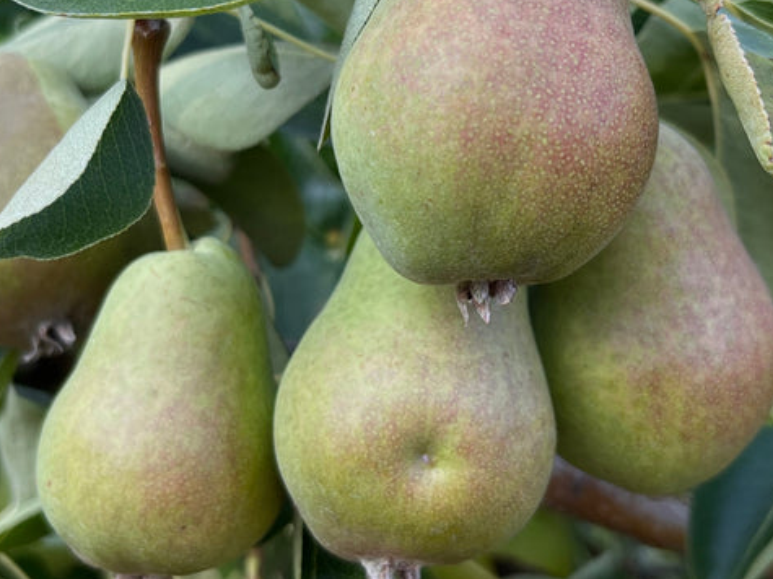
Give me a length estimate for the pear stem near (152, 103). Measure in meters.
End to end, the pear stem near (152, 103) spans about 0.050m.
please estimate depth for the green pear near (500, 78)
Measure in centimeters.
The camera sees the green pear near (500, 78) at a depth of 34.9cm.
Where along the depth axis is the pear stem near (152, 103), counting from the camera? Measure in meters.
The pear stem near (152, 103) appears at a camera distance of 0.420m.
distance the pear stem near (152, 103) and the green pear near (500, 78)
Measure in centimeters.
The distance of the pear stem near (152, 103) from the green pear near (500, 78) is about 10.1cm.
